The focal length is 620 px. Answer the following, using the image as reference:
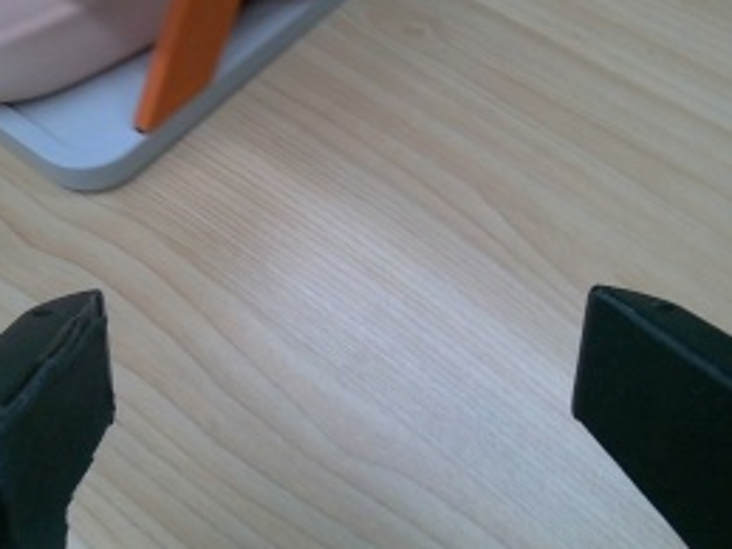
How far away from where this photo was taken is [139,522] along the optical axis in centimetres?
16.7

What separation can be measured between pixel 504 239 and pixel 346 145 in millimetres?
71

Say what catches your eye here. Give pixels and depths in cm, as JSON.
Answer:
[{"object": "orange post", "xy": [196, 24], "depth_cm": 21.5}]

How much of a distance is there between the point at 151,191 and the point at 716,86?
24.9 cm

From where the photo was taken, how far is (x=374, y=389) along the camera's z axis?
7.76 inches

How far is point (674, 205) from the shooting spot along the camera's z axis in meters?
0.252

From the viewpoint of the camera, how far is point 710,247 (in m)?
0.244

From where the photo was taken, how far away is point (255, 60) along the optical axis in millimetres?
257

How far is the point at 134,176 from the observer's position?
0.226m

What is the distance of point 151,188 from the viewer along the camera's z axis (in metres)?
0.225

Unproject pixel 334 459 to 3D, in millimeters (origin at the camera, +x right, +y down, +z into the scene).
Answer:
(-10, 56, 184)

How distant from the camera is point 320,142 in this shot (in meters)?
0.246

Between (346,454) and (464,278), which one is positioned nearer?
(346,454)

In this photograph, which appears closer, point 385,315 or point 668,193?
point 385,315

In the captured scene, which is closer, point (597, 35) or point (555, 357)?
point (555, 357)

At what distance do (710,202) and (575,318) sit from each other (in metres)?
0.083

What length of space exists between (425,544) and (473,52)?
209 mm

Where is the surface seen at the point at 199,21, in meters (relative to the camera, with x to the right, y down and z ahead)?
(-0.060, -0.091, 0.215)
